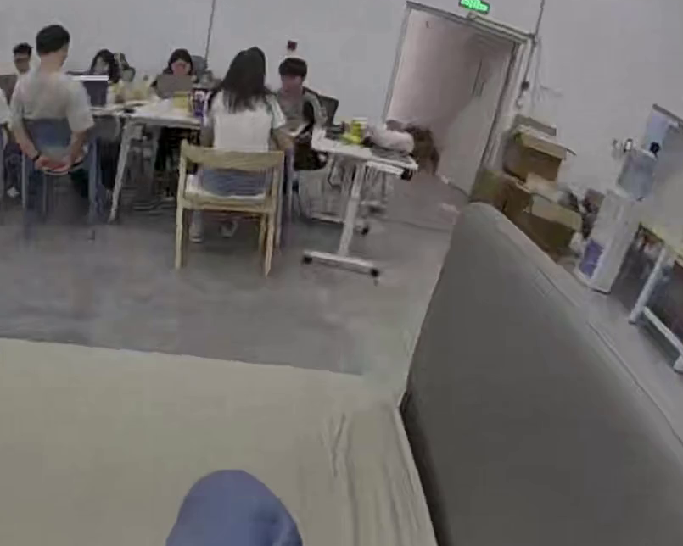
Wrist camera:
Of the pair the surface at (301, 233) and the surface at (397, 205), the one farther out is the surface at (397, 205).
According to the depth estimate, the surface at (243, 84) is 247 centimeters from the camera.
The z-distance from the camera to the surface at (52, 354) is 103 centimeters.
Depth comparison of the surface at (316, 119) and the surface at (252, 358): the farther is the surface at (316, 119).
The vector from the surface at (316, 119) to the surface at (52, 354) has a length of 277 centimeters.
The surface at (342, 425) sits 104 centimeters from the camera.
